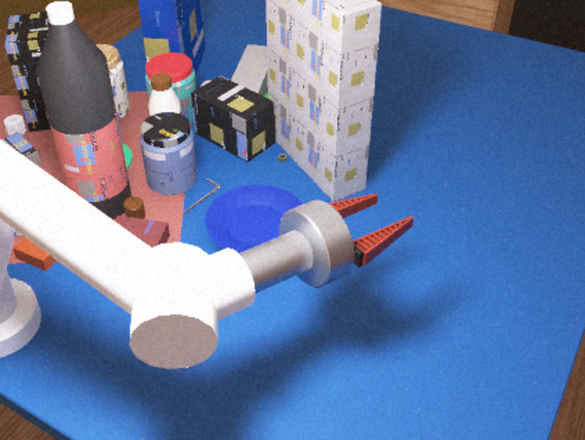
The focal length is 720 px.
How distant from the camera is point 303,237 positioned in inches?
28.45

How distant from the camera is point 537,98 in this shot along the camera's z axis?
4.028 feet

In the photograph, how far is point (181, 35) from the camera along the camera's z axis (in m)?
1.161

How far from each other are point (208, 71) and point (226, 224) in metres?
0.414

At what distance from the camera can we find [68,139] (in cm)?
90.1

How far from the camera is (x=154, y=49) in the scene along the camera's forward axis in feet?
3.818

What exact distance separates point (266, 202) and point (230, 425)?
347 millimetres

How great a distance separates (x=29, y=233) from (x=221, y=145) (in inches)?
20.11

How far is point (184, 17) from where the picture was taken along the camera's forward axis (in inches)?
45.96

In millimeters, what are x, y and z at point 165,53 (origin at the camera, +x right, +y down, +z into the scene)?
(-206, -270, 1140)

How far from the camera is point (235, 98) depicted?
1087 mm

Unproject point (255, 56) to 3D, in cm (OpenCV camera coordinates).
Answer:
(-6.6, -28.8, 124.6)

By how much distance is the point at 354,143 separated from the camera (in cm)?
98.2

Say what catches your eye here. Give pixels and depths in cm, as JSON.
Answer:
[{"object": "bottle", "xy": [82, 114], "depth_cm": 87.6}, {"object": "box", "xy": [234, 118], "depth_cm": 106.1}]
